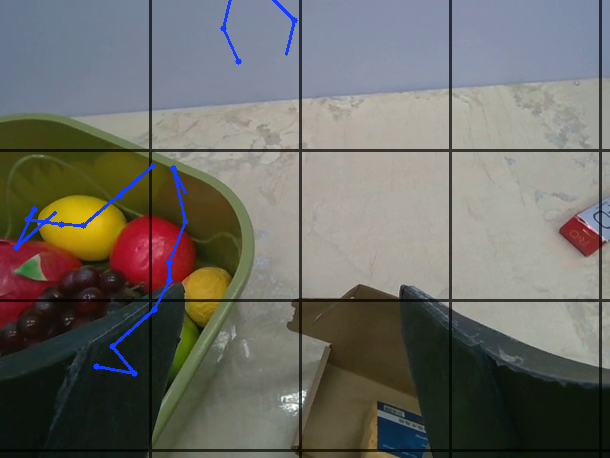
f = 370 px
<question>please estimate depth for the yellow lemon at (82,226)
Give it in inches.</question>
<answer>14 inches.</answer>
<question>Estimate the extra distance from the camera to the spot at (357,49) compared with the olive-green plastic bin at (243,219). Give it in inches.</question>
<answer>11 inches.</answer>
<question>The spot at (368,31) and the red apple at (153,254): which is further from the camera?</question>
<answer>The spot at (368,31).</answer>
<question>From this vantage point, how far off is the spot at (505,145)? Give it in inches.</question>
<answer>24 inches.</answer>
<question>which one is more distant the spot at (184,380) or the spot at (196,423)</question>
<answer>The spot at (196,423).</answer>
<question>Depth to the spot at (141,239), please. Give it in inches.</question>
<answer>13 inches.</answer>
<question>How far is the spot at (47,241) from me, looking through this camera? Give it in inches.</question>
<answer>14 inches.</answer>
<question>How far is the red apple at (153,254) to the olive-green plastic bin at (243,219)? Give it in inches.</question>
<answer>4 inches.</answer>
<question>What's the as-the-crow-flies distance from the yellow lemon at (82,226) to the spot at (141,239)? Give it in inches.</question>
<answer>3 inches.</answer>
